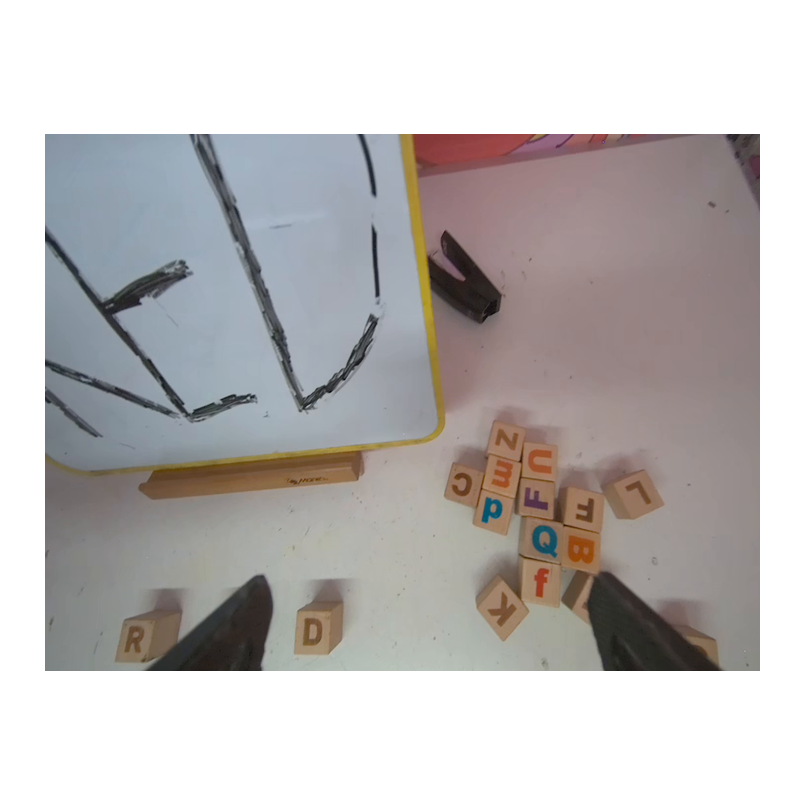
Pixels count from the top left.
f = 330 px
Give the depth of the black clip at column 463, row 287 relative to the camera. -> 36.2 centimeters.
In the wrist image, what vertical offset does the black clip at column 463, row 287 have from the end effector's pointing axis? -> 3.2 centimeters up.
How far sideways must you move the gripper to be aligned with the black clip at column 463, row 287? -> 2.7 centimeters right.
